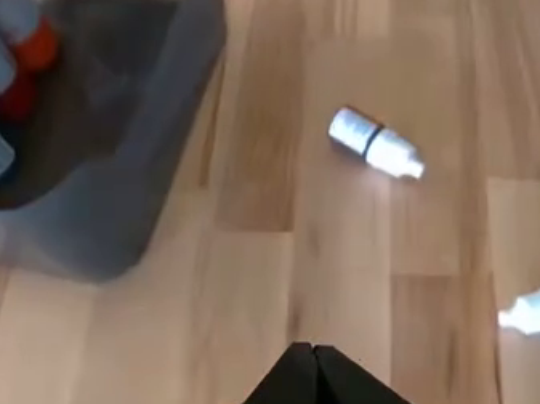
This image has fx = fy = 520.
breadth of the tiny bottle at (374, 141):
19 millimetres
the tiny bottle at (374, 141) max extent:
49 millimetres
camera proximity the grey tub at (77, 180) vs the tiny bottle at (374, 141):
the grey tub
